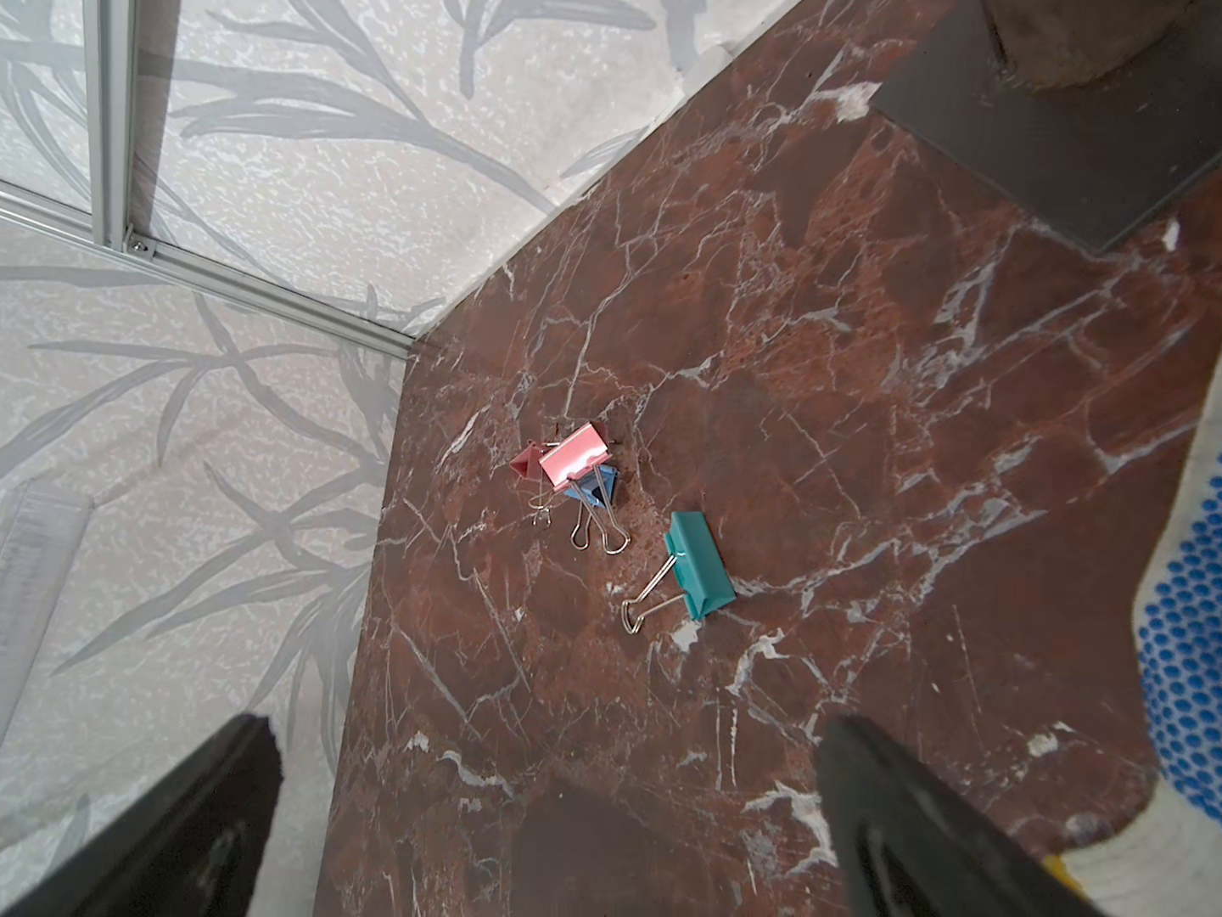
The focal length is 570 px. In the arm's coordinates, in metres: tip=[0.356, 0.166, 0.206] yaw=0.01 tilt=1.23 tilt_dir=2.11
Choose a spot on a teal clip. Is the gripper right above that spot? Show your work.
Teal clip: at (696, 561)
Spot straight below the gripper: (1028, 744)
Offset right in the image ≈ -0.118 m
Offset up in the image ≈ 0.079 m
Image right, in the arm's axes = (cos(yaw), sin(yaw)) = (cos(0.01), sin(0.01)) = (1.000, 0.010)
Image up, in the arm's axes = (-sin(yaw), cos(yaw)) = (-0.010, 1.000)
Move = offset right * image right + offset up * image up = -0.118 * (1.000, 0.010) + 0.079 * (-0.010, 1.000) = (-0.119, 0.078) m
Goal = tip + move = (0.356, 0.166) + (-0.119, 0.078) = (0.237, 0.244) m
Distance to move = sqrt((-0.119)^2 + 0.078^2) = 0.142 m
Lined up (within 0.02 m)? 0.142 >= 0.02, so no
